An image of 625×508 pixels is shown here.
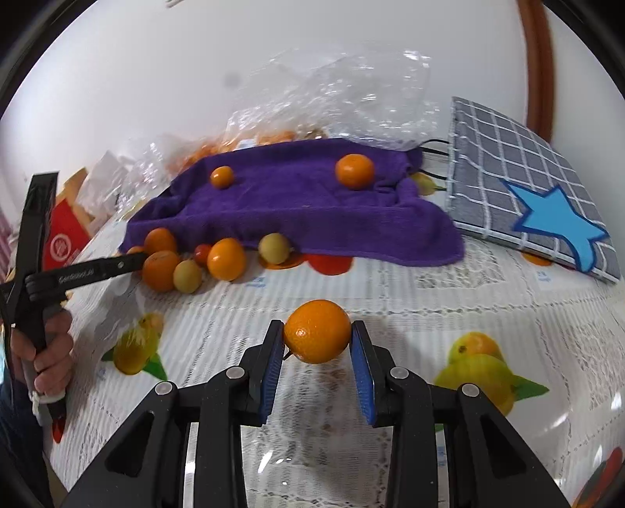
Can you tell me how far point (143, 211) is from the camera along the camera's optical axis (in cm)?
25.9

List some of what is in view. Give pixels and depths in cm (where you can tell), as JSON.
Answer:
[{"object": "purple towel", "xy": [296, 206]}, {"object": "orange", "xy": [317, 331], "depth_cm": 10.3}, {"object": "worktop", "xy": [390, 289], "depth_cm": 16.4}]

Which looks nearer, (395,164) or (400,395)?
(400,395)

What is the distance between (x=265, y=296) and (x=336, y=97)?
35.8 centimetres

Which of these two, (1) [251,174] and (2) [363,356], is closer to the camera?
(2) [363,356]

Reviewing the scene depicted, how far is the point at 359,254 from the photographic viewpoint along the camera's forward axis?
0.622 feet

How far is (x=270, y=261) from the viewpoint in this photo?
19.3cm

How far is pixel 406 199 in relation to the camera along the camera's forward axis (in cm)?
17.1

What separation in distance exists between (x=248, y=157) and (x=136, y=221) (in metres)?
0.205

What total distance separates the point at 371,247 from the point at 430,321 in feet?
0.240

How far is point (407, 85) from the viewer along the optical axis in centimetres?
24.6

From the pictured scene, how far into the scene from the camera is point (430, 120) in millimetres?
265

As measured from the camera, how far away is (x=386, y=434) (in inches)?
3.70

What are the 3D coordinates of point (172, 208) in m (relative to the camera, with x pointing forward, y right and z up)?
(0.290, -0.205, 0.082)

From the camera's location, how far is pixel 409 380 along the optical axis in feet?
0.225

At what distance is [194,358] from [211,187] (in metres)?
0.283

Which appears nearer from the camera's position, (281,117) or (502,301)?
(502,301)

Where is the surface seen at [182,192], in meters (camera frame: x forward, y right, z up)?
(0.317, -0.208, 0.114)
